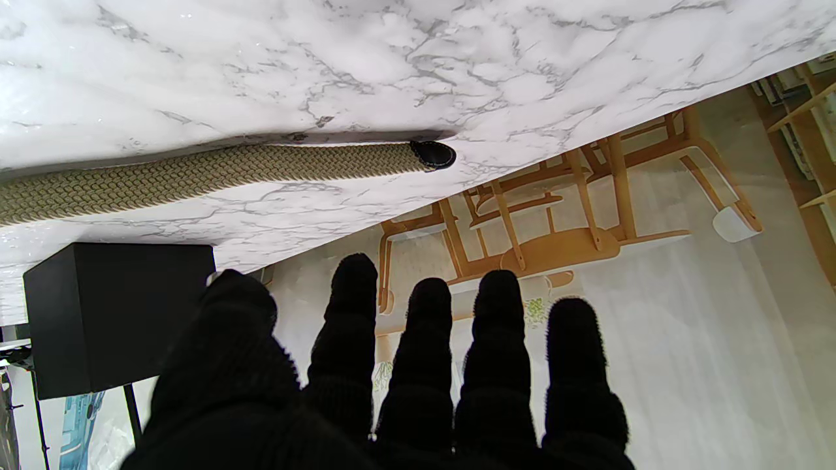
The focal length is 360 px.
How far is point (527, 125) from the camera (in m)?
0.306
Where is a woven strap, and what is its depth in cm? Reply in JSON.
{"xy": [68, 193], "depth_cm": 21.2}
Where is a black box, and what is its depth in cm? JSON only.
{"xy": [114, 292], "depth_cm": 36.5}
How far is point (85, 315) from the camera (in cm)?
34.2
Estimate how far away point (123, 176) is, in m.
0.220
